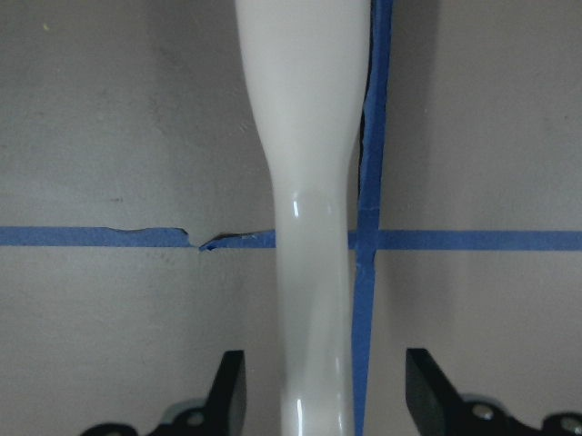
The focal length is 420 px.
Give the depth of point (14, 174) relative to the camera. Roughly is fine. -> 19 cm
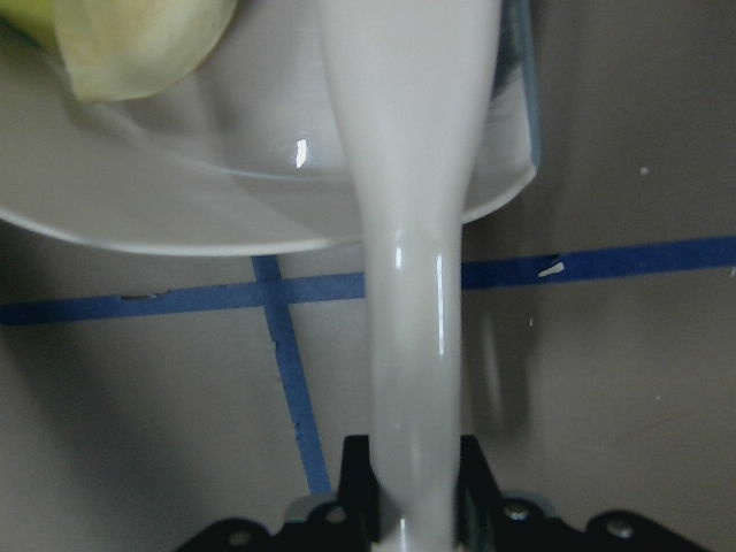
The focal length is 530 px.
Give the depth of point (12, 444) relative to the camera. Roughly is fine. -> 25 cm
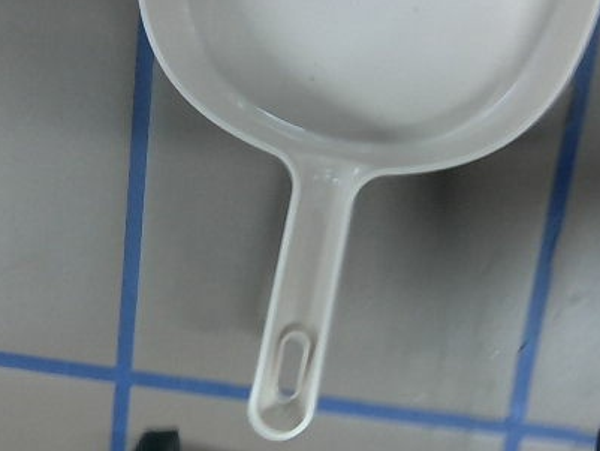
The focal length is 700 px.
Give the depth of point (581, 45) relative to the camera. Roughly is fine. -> 37 cm
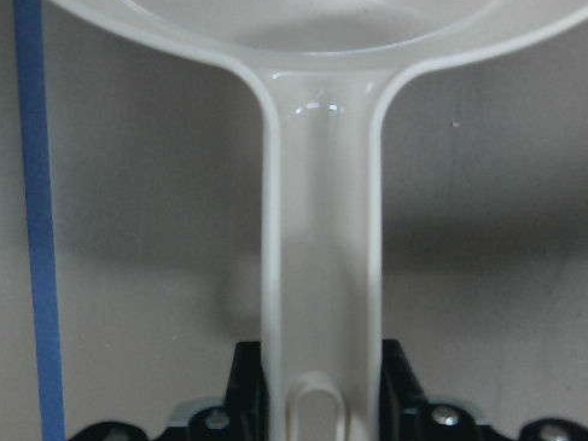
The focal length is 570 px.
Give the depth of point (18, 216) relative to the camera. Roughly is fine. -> 22 cm
